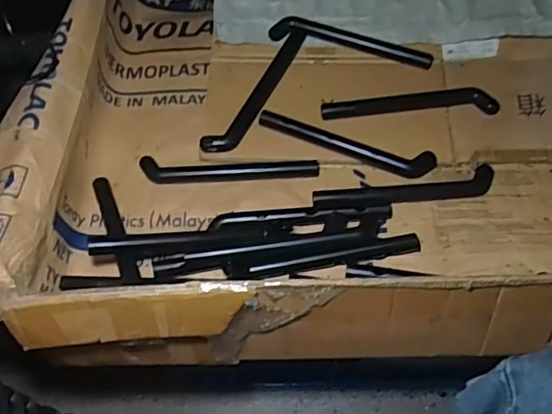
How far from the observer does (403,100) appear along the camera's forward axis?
809mm

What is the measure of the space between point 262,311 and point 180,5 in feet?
1.97

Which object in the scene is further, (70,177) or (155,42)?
(155,42)

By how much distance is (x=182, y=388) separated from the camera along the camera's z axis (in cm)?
86.6

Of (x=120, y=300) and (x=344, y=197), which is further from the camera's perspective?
(x=344, y=197)

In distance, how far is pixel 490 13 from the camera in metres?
0.83

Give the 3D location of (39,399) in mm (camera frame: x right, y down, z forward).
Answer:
(-341, 277, 813)

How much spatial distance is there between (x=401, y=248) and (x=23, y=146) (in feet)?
1.53

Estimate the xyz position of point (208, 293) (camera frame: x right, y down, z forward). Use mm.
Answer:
(-67, 85, 554)

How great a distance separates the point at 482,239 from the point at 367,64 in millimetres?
312

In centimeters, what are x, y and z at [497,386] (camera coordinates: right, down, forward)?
(18.9, 15.3, 48.0)

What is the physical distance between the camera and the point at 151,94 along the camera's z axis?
33.06 inches

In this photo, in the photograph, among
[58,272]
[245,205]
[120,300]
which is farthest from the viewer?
[245,205]

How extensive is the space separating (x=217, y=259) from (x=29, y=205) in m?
0.22

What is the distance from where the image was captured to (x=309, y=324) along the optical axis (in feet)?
1.95

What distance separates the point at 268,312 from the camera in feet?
1.89

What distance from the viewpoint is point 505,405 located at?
47.0 centimetres

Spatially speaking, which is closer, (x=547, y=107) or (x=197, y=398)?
(x=547, y=107)

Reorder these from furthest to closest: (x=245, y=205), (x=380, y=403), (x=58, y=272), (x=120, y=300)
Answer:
1. (x=380, y=403)
2. (x=245, y=205)
3. (x=58, y=272)
4. (x=120, y=300)

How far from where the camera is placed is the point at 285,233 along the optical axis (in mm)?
706

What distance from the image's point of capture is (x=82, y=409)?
0.83 m

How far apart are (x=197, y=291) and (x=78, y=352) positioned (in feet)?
0.62

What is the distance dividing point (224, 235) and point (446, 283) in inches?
11.05
